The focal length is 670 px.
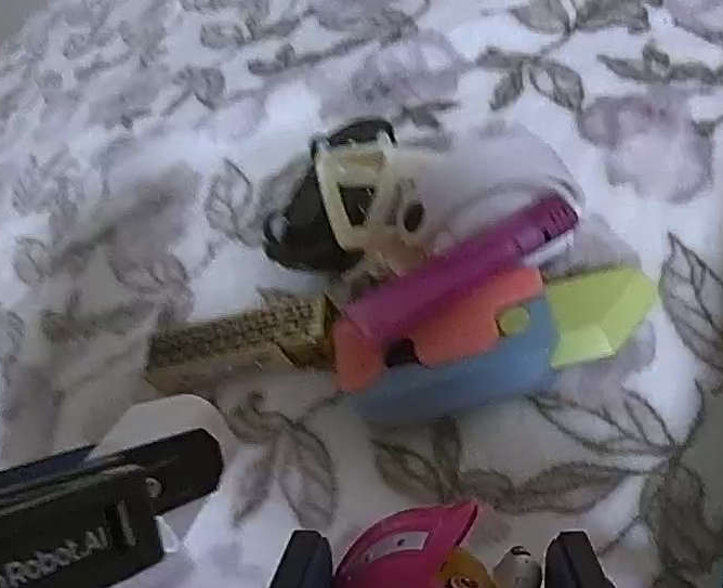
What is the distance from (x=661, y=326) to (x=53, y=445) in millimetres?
252

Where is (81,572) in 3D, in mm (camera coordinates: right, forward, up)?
(-46, 94, -43)

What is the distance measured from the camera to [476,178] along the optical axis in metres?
0.198

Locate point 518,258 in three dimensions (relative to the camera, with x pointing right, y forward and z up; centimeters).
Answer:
(4.9, 20.3, 1.2)

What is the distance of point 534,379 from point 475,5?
22.6 cm

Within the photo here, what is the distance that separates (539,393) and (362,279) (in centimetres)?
8.3

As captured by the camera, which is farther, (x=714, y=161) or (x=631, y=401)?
(x=714, y=161)

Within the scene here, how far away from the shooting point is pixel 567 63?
0.277 metres

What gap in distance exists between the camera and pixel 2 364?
0.318 meters

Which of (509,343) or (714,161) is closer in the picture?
(509,343)

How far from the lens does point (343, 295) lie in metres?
0.252

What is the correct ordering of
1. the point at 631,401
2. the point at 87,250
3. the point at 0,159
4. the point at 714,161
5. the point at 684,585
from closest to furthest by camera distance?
the point at 684,585 < the point at 631,401 < the point at 714,161 < the point at 87,250 < the point at 0,159

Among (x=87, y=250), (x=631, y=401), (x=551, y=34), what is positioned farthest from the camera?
(x=87, y=250)

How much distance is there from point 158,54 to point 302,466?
1.127ft

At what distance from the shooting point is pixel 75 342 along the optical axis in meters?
0.301

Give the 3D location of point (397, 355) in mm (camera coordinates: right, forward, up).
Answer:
(11, 204, -19)

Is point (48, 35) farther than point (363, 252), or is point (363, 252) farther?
point (48, 35)

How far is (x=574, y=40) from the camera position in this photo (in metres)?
0.284

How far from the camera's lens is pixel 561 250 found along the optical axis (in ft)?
0.715

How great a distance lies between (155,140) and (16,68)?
1.131 feet

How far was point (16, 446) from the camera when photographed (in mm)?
280

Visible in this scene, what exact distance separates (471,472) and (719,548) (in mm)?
78

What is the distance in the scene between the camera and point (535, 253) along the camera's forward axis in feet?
0.679
